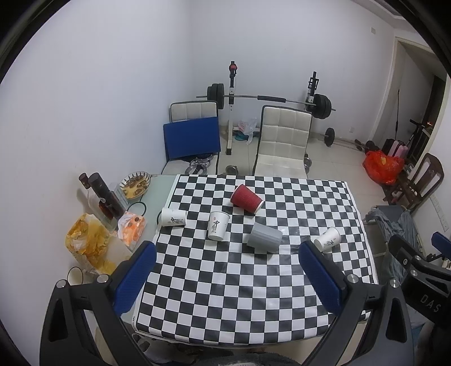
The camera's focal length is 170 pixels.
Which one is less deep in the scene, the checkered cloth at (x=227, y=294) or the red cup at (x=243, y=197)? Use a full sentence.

Comparing the checkered cloth at (x=227, y=294) with the red cup at (x=243, y=197), the nearer to the camera is the checkered cloth.

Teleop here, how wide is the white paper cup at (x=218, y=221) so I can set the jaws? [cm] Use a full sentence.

Width-wise, the white paper cup at (x=218, y=221) comes in at 6.1 cm.

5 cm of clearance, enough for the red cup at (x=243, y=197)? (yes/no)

No.

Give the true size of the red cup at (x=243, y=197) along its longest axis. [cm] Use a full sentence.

Along its longest axis, the red cup at (x=243, y=197) measures 10.7 cm.

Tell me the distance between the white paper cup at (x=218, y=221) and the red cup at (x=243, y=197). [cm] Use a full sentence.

The segment joining the white paper cup at (x=218, y=221) and the red cup at (x=243, y=197) has a length of 12.9 cm.

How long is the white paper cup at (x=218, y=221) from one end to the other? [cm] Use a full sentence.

Based on the photo, the length of the white paper cup at (x=218, y=221) is estimated at 9.9 cm.

